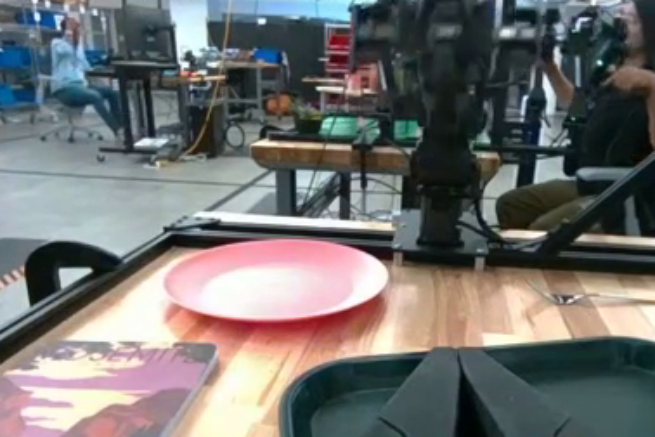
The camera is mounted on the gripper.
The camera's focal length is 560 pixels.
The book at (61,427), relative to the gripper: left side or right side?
To center on the book at (61,427), the arm must translate left.
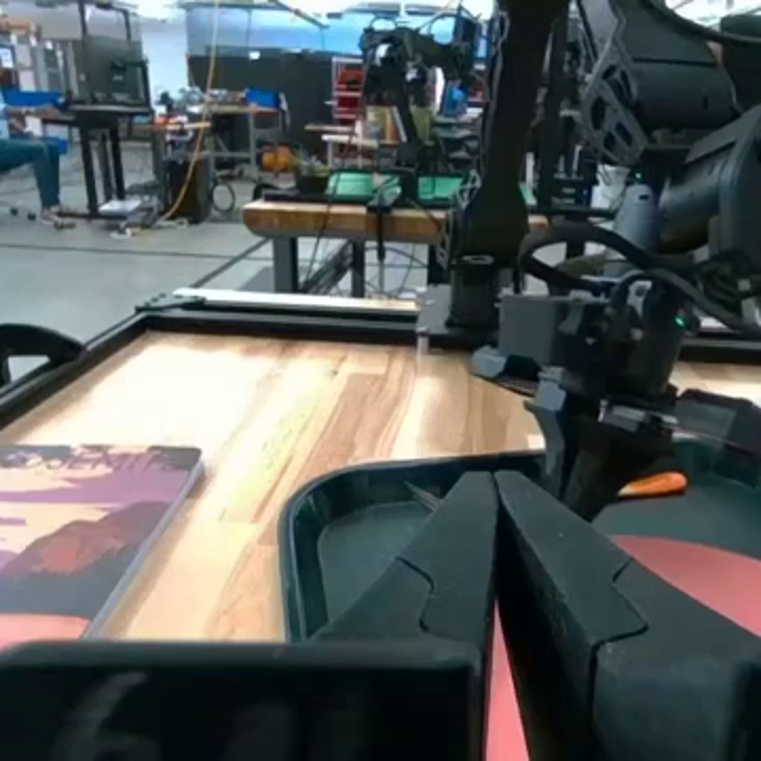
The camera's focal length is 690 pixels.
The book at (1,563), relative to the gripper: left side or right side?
To center on the book at (1,563), the arm must translate left.
